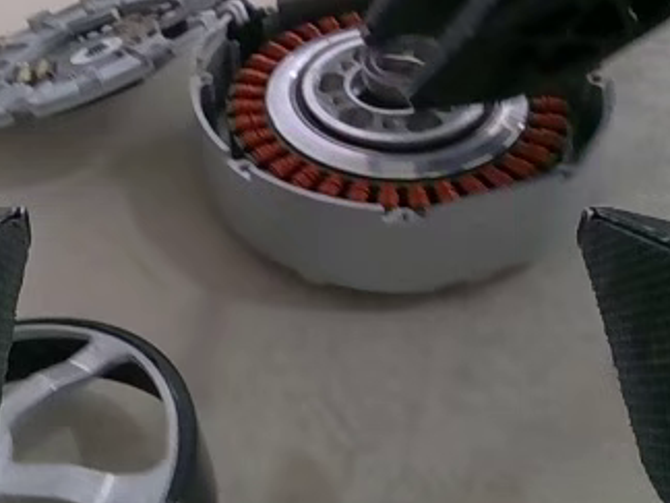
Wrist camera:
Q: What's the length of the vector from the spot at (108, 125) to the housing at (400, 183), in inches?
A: 3.5 inches
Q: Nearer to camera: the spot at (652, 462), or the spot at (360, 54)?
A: the spot at (652, 462)
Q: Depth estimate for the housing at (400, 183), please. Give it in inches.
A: 6.8 inches
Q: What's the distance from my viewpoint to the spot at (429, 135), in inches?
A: 7.0 inches
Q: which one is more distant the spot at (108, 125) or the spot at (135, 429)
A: the spot at (108, 125)
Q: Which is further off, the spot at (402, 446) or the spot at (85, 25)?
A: the spot at (85, 25)
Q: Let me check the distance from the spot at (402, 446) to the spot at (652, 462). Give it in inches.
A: 2.4 inches
